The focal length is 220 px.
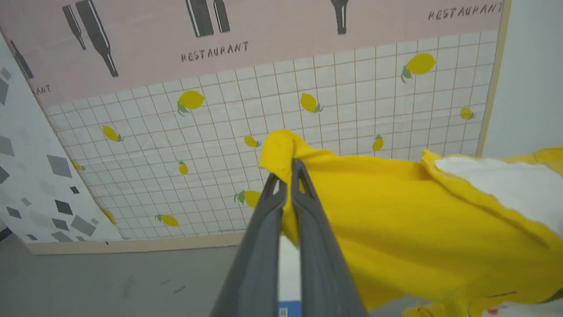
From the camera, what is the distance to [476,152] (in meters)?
0.606

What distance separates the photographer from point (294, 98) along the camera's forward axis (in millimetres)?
566

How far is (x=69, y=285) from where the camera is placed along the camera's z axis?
30.02 inches

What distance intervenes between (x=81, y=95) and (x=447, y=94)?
994mm

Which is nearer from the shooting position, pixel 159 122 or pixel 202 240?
pixel 159 122

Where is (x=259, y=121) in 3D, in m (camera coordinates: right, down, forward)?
(-0.058, -0.079, 0.596)

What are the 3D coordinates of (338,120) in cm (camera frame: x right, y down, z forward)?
(15.8, -8.2, 58.7)

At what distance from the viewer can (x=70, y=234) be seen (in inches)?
32.93

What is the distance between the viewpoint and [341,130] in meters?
0.599

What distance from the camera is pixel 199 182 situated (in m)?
0.692

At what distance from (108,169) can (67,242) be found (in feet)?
1.676

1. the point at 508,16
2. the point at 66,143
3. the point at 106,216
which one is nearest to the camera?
the point at 508,16

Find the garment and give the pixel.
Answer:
(396, 229)

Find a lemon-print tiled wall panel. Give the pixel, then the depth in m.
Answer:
(220, 132), 0.614 m

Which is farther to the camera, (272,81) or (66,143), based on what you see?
(66,143)

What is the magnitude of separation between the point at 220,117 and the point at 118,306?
71.0 centimetres

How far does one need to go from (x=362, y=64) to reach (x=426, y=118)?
9.36 inches

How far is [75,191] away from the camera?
729 millimetres

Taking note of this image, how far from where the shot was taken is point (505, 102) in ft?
2.362
